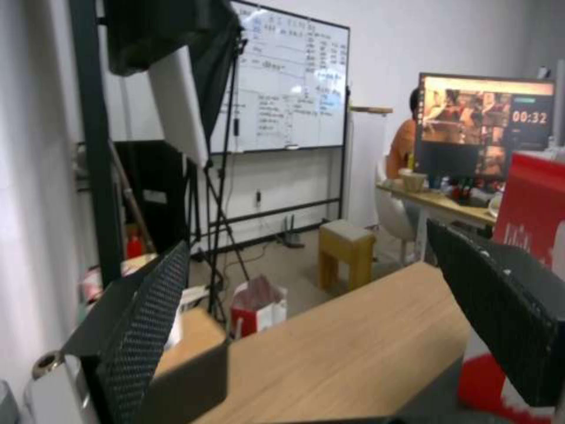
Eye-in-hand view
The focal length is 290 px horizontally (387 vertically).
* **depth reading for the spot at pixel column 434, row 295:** 70 centimeters
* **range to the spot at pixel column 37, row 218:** 39 centimeters
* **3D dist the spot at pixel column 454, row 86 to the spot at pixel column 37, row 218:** 153 centimeters
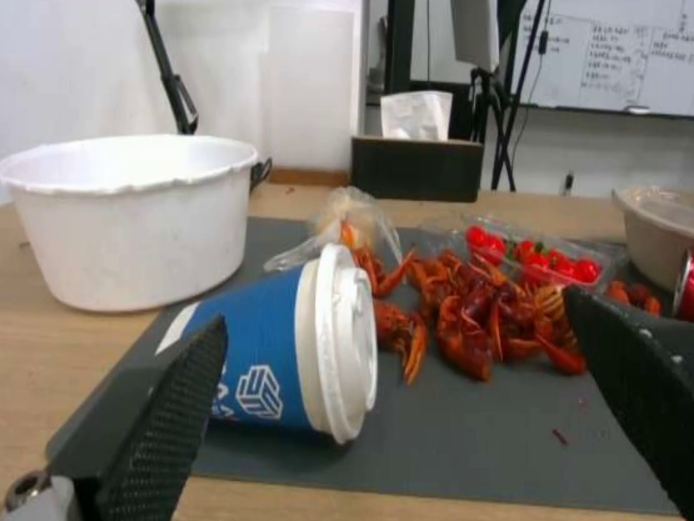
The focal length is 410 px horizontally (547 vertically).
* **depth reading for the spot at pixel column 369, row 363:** 25 centimeters
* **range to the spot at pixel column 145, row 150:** 50 centimeters
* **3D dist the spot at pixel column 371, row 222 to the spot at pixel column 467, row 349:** 18 centimeters
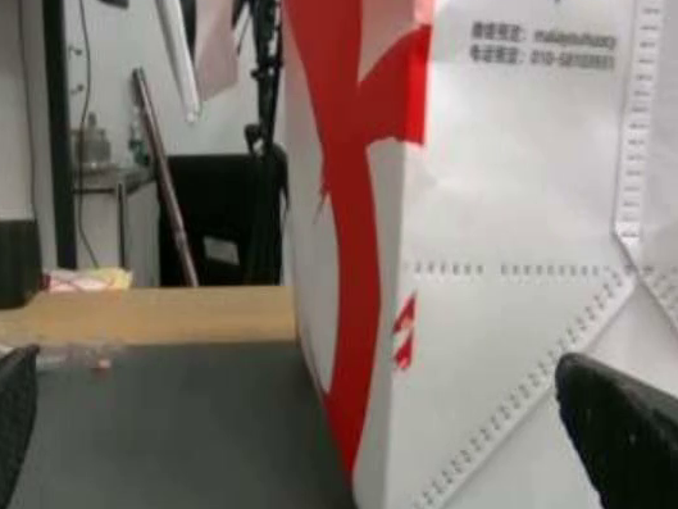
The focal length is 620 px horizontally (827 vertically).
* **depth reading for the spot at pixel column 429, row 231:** 23 centimeters
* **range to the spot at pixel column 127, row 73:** 254 centimeters
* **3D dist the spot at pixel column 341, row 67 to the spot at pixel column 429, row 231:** 9 centimeters
